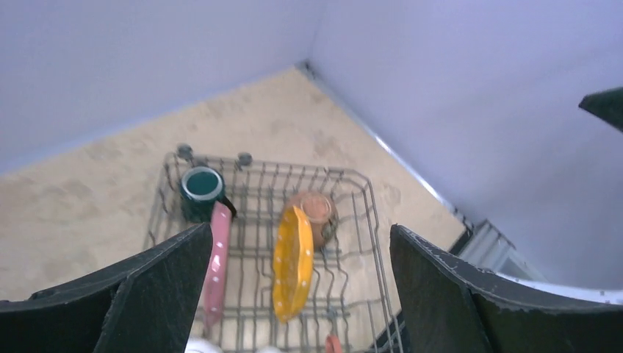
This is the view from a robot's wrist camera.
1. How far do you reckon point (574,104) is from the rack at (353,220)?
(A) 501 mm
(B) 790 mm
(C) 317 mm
A
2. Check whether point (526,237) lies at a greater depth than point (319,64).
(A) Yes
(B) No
B
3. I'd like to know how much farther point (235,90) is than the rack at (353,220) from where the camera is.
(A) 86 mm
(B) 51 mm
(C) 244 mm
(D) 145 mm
D
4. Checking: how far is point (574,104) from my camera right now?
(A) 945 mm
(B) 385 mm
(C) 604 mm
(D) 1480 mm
C
